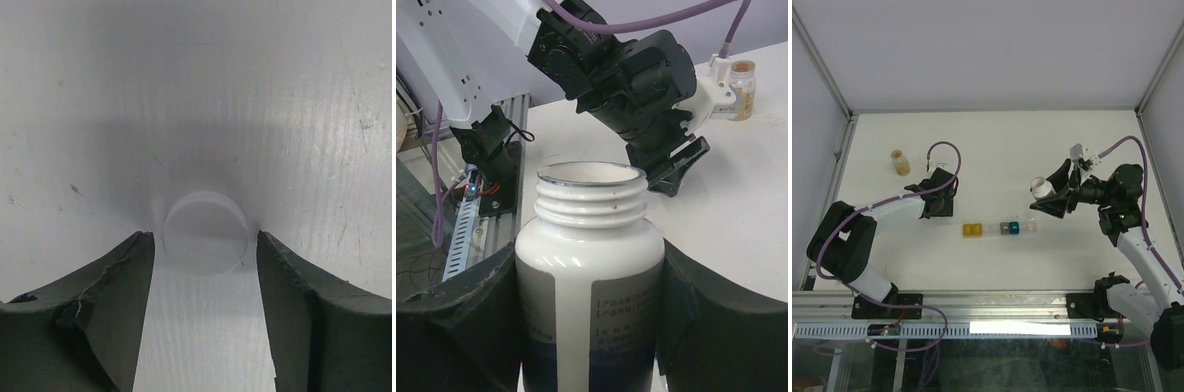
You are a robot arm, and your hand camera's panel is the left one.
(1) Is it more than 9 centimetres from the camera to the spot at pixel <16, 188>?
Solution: Yes
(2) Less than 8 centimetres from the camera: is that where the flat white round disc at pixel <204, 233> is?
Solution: No
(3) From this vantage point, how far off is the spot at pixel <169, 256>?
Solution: 16 centimetres
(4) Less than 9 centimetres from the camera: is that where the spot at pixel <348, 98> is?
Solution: No
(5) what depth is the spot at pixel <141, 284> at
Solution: 12 centimetres
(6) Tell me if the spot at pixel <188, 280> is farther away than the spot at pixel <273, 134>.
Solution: Yes
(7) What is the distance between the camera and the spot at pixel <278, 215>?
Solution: 15 centimetres
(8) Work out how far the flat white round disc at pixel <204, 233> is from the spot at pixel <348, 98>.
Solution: 9 centimetres
